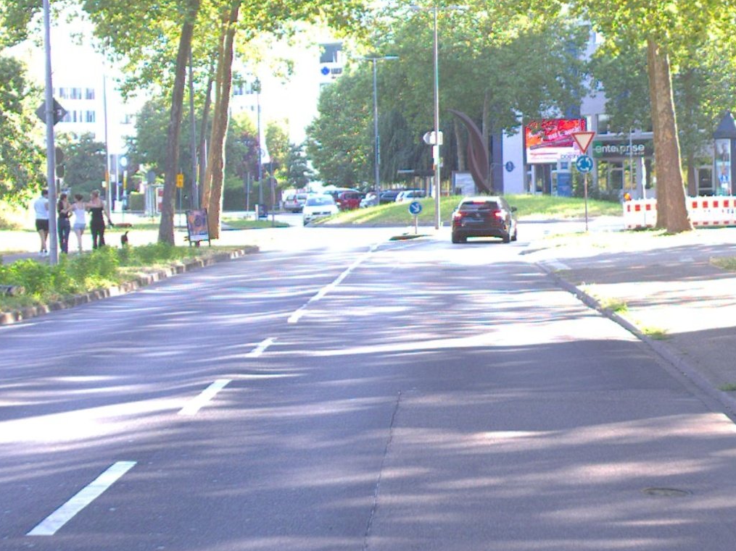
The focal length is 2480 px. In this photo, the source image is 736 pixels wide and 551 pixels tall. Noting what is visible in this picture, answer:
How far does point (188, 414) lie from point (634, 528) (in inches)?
238

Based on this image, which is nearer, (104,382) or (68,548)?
(68,548)

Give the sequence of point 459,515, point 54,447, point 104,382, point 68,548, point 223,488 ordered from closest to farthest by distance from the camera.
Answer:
point 68,548 → point 459,515 → point 223,488 → point 54,447 → point 104,382

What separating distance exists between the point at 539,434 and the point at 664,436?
0.80 meters

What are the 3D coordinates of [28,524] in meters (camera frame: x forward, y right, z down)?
(11.08, -1.50, 1.10)

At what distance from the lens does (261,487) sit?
12569 millimetres

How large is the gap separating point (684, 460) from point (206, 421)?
11.5 ft

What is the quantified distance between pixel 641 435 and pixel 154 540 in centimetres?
570

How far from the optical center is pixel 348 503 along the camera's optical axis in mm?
11954

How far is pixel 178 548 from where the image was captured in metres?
10.5

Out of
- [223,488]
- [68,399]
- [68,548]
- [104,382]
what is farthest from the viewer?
[104,382]

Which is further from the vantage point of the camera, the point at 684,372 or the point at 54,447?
the point at 684,372

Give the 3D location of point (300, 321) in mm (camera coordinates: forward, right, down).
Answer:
(29270, -795, 530)

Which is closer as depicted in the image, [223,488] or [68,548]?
[68,548]

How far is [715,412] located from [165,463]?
494 cm

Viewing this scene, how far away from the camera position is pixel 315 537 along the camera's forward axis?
1078 cm

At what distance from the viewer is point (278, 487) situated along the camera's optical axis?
12.6m

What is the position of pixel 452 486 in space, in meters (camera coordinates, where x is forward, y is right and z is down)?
(12.76, 0.43, 1.08)

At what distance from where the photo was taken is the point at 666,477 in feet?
43.8

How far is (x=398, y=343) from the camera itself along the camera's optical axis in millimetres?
25055

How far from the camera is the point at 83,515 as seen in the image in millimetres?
11389

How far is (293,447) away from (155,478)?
2110mm

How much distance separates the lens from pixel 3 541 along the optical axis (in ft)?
34.9
